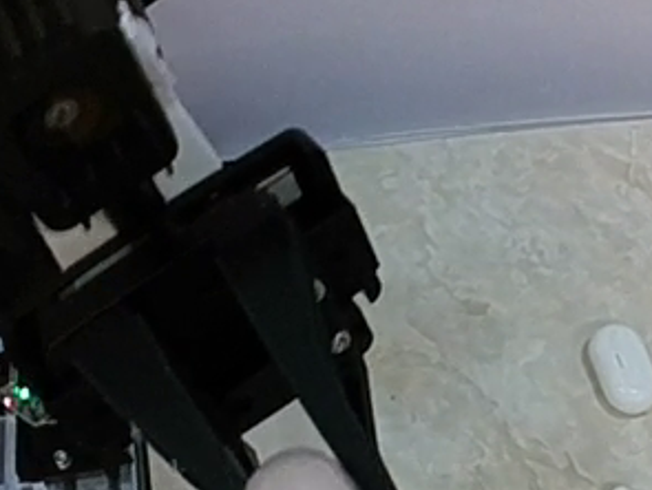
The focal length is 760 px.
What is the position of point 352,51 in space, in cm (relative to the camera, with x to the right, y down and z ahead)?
(1.9, -16.4, 62.8)

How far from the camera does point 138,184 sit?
16.2cm

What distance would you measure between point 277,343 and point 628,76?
0.635m

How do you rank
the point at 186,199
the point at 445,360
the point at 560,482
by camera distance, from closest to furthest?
the point at 186,199 → the point at 560,482 → the point at 445,360

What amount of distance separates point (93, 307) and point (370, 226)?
1.331ft

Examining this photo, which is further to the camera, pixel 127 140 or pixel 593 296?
pixel 593 296

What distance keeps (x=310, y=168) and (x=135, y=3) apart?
0.094 m

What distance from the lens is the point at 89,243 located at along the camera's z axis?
19.7 cm

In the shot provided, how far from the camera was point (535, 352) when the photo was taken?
19.50 inches

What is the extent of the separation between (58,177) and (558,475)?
38.2 cm

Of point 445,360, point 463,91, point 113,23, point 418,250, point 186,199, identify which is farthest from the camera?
point 463,91

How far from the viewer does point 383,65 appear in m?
0.644

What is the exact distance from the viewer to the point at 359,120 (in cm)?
68.8

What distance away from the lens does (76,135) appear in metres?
0.143

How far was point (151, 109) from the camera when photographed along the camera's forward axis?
0.149 metres

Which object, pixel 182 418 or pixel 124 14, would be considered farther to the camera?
pixel 182 418

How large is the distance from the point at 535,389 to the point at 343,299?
0.996ft

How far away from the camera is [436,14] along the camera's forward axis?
24.09 inches

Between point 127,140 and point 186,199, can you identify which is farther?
point 186,199

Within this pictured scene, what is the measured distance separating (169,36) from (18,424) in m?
0.316

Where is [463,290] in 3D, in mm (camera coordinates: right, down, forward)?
(98, 32, 531)

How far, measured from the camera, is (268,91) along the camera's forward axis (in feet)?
2.123

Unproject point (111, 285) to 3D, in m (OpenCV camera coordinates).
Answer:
(-0.054, 0.009, 0.184)
